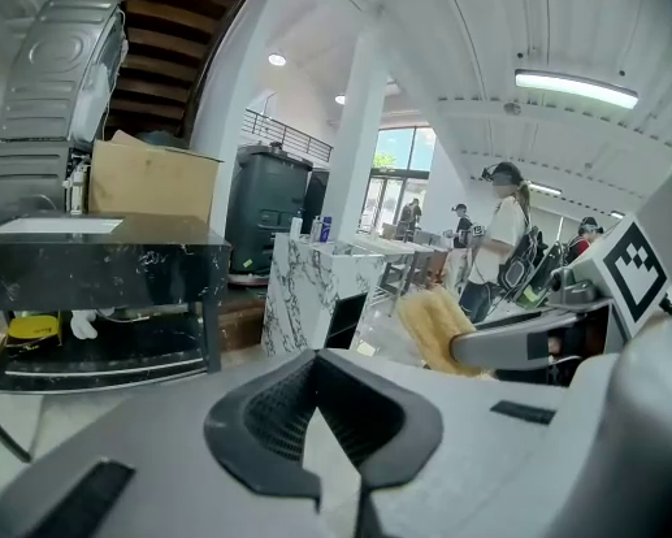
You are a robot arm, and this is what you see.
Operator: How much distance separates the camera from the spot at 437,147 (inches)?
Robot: Estimated at 155.8in.
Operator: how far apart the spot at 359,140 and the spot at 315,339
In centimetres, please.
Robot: Approximately 134.8cm.
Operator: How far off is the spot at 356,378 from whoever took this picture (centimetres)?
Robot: It's roughly 7.8cm from the lens.
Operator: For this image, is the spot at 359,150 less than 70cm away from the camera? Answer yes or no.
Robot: no
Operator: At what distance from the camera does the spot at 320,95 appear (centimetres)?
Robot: It's 325.2cm away.
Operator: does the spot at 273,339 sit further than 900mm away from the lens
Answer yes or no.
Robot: yes
